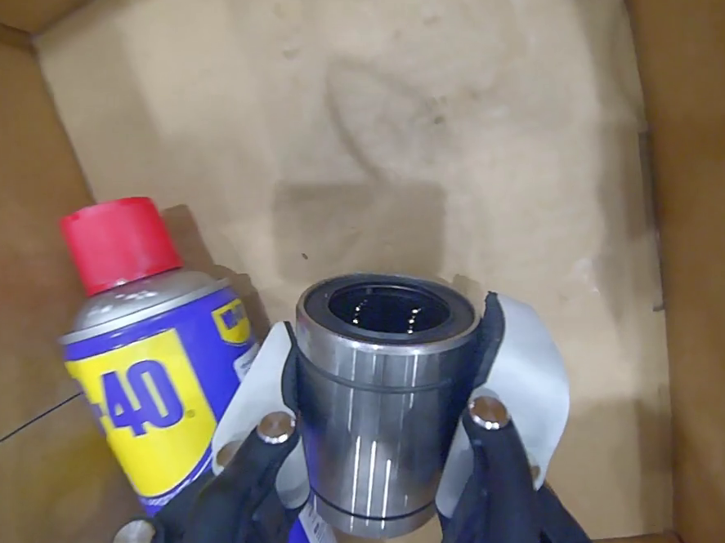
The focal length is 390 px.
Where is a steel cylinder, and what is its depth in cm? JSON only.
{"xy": [373, 419], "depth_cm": 10.1}
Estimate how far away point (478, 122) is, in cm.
13.3
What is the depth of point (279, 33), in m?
0.133
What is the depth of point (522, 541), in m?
0.064
